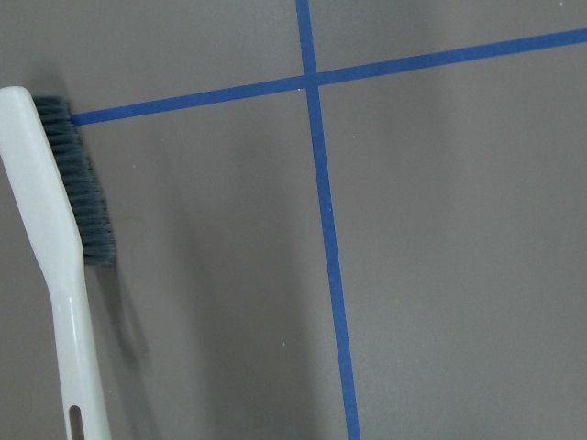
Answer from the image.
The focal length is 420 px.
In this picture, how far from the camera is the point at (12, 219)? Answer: 373 mm.
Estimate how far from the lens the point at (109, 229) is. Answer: 360 mm or so.
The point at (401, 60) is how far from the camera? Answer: About 321 mm.
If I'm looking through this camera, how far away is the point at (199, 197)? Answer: Estimated at 348 mm.
